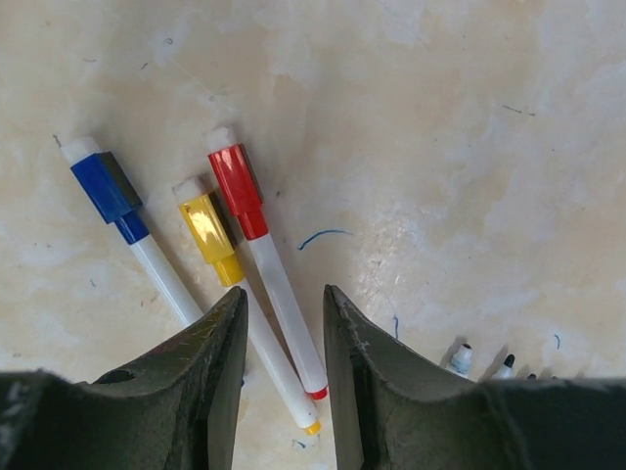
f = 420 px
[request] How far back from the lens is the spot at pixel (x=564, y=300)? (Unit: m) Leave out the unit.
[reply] 0.173
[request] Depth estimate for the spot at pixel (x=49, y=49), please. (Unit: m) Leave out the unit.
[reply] 0.146
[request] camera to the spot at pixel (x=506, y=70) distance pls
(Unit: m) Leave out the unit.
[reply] 0.154
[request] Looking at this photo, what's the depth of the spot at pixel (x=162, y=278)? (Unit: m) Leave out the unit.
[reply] 0.156
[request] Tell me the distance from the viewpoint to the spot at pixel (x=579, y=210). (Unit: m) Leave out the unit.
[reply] 0.165
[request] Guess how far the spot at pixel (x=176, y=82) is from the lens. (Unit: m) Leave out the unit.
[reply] 0.150
